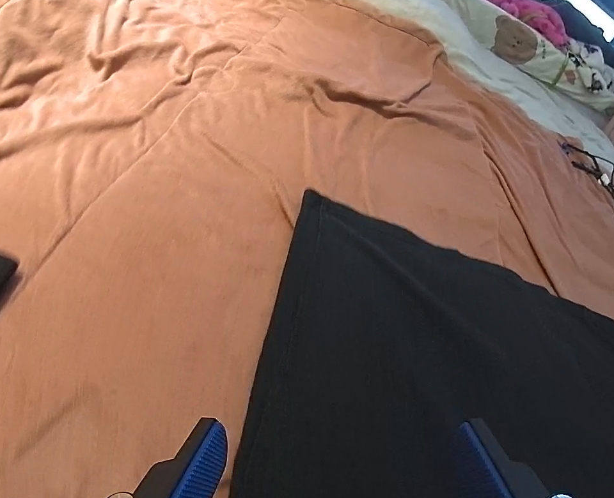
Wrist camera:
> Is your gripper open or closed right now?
Open
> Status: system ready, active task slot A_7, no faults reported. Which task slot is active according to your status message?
The active task slot is A_7.
> Work out whether the point at (443, 47) or the wrinkled orange bed cover at (130, 88) is the more distant one.
the point at (443, 47)
> Depth of the point at (267, 490) from the viewer?
178 millimetres
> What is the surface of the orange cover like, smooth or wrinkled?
Wrinkled, with soft creases
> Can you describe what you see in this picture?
A black cloth lies on a wrinkled orange cover, with two blue-padded gripper fingers at the bottom edge and some pale and patterned fabric at the top right.
> Looking at this photo, what's the depth of the point at (603, 80)?
1173 millimetres
